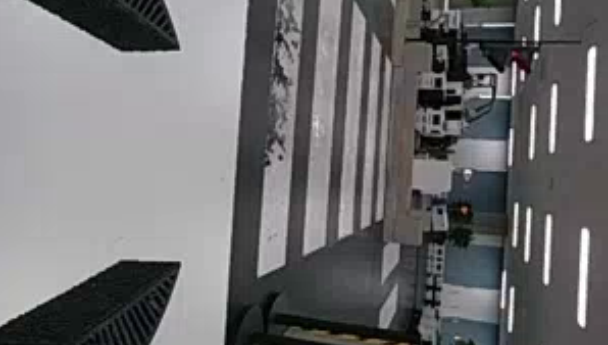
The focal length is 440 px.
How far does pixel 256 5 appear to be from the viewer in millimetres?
2250

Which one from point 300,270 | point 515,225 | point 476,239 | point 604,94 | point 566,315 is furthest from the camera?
point 476,239

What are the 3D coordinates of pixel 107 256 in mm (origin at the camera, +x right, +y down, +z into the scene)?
(-176, 75, 413)

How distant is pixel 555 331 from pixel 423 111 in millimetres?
4553

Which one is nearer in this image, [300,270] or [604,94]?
[300,270]

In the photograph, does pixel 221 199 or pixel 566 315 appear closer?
pixel 221 199

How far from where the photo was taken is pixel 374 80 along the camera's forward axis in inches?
202.00

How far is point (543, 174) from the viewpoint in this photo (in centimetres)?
844.1

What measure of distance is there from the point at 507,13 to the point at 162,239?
1499.6cm

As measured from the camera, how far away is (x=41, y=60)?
13.26 inches

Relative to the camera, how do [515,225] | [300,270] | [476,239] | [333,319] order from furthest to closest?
[476,239], [515,225], [333,319], [300,270]

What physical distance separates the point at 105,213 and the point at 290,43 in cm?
245.0

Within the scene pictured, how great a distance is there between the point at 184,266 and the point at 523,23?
43.614ft

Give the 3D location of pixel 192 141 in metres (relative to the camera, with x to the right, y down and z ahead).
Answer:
(-0.128, -0.036, 0.522)

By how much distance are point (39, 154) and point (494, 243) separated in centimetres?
1478.4

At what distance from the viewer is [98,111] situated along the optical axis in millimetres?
391

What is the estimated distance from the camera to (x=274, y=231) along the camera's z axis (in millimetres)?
2687

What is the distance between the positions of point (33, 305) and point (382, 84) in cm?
565.7

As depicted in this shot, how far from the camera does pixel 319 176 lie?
3452mm

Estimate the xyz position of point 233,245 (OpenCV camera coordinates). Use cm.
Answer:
(-34.1, 35.9, 222.3)

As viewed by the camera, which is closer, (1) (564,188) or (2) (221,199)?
(2) (221,199)

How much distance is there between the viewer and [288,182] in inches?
112.02

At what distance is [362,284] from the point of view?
5.285 meters
